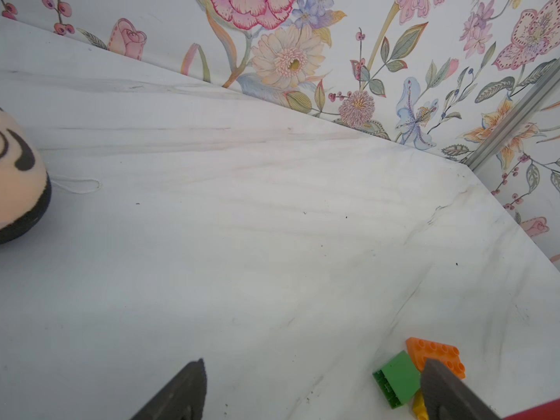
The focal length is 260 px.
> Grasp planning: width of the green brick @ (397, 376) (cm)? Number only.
3.9
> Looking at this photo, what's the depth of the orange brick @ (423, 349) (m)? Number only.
0.277
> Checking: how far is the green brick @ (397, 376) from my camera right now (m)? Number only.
0.238
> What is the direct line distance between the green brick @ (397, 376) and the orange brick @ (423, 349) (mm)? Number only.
56
